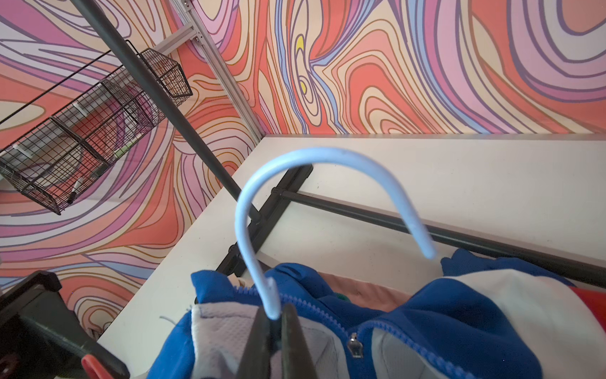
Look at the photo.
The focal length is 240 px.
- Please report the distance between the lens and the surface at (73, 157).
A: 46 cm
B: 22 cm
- A
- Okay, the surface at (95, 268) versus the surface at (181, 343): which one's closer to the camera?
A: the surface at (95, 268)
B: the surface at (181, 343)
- B
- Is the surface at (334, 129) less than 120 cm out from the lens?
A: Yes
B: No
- A
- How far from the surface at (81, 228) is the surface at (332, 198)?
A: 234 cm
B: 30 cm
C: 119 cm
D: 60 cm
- D
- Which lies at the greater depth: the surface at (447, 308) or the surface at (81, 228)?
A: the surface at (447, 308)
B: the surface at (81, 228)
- B
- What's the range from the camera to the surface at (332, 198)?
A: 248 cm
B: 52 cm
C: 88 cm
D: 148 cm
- B
